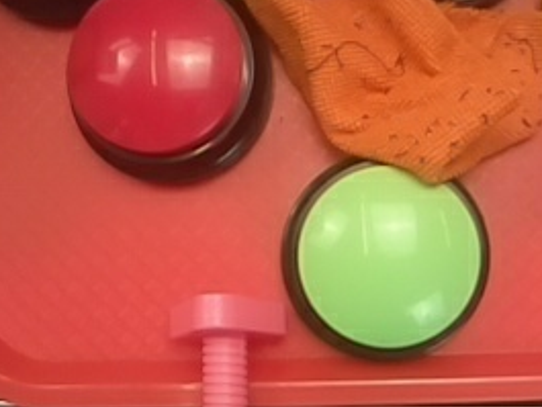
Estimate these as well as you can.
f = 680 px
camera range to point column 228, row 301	26 centimetres
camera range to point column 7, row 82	32 centimetres
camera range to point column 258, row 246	30 centimetres
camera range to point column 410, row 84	27 centimetres
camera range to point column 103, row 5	28 centimetres
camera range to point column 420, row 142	24 centimetres
